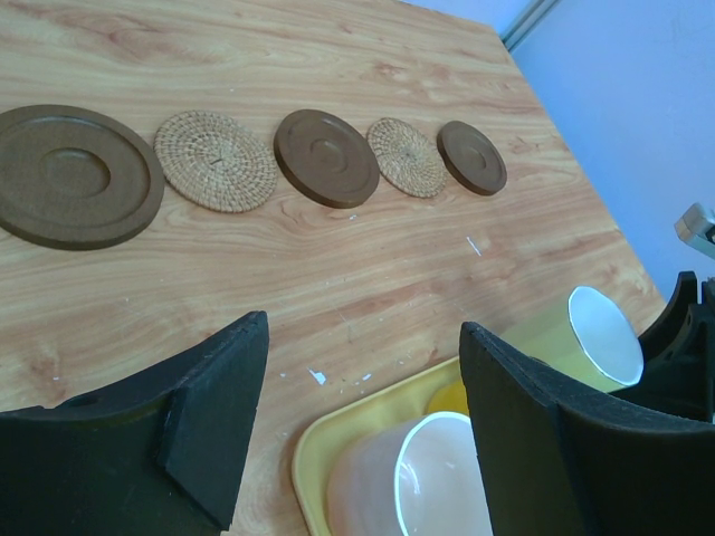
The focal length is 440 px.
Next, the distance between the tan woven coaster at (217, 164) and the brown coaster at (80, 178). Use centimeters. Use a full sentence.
The distance separating the tan woven coaster at (217, 164) and the brown coaster at (80, 178) is roughly 9.8 centimeters.
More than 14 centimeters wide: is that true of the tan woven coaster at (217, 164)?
No.
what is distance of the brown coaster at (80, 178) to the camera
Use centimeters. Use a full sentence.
The distance from the camera to the brown coaster at (80, 178) is 29.1 centimeters.
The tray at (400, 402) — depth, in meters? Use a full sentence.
The depth of the tray at (400, 402) is 0.349 meters.
